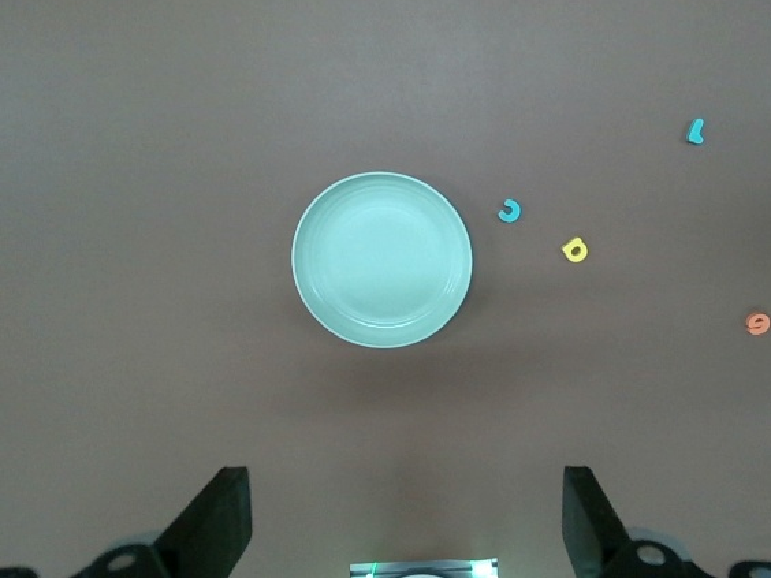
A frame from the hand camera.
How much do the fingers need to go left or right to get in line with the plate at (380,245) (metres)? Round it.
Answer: Left 0.06 m.
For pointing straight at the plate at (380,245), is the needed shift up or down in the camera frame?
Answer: Up.
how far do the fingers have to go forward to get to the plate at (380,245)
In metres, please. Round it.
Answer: About 0.44 m.
